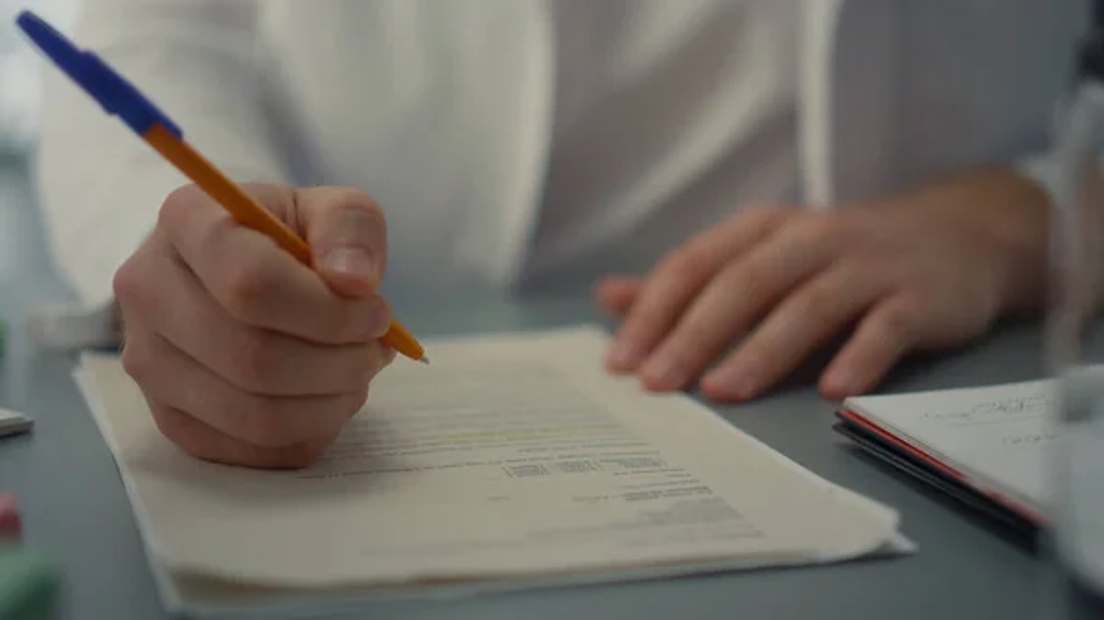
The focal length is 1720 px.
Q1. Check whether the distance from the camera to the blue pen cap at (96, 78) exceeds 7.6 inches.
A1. Yep.

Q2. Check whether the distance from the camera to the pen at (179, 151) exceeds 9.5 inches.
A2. Yep.

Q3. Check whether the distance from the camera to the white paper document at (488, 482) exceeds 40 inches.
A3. Nope.

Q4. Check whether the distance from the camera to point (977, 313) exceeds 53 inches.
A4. Nope.

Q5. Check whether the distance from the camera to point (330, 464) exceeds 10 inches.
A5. Yep.

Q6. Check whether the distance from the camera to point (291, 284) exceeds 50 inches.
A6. Nope.

